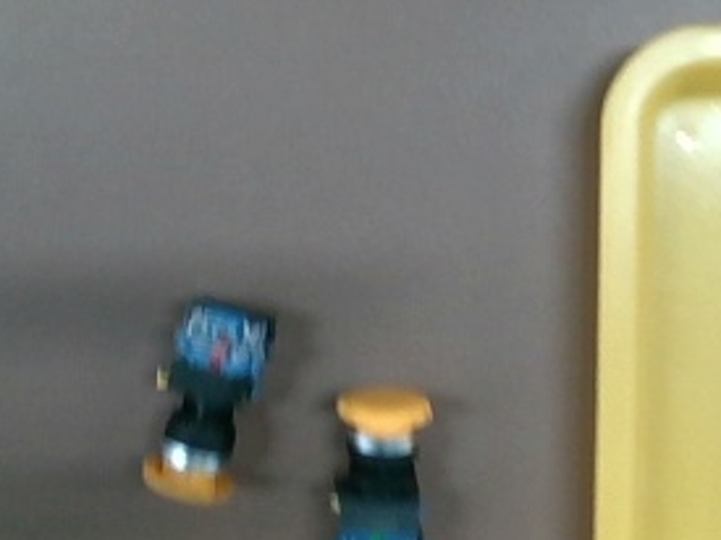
yellow buttons visible?

Yes

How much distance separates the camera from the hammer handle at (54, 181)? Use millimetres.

I'd need a view that shows the hammer handle, and this one doesn't.

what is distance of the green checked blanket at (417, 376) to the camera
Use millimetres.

No green checked blanket in view, so I can't say.

